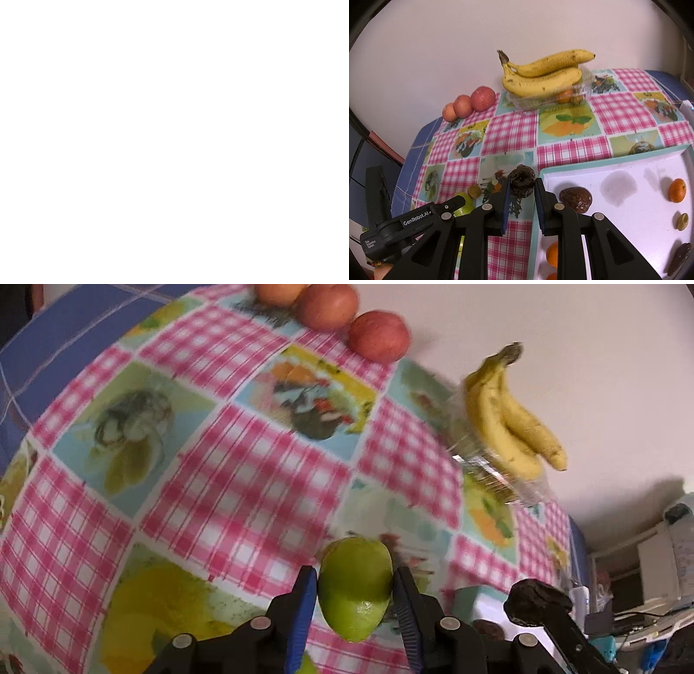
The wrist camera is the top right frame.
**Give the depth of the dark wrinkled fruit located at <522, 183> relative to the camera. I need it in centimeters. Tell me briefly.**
Approximately 11.8cm.

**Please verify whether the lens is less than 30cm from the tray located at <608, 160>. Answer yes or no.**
Yes

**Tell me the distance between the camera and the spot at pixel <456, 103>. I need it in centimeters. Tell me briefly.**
Estimated at 35.6cm.

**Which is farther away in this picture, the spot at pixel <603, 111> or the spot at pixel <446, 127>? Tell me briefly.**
I'd go with the spot at pixel <446, 127>.

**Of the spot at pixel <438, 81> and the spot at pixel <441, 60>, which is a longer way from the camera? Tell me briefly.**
That's the spot at pixel <438, 81>.

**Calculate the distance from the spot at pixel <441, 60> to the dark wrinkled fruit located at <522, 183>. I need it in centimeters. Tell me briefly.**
~46.1cm

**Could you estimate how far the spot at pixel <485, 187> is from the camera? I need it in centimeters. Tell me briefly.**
Close to 22.3cm.

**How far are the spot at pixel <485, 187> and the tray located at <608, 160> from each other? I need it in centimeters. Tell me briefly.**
The distance is about 20.0cm.

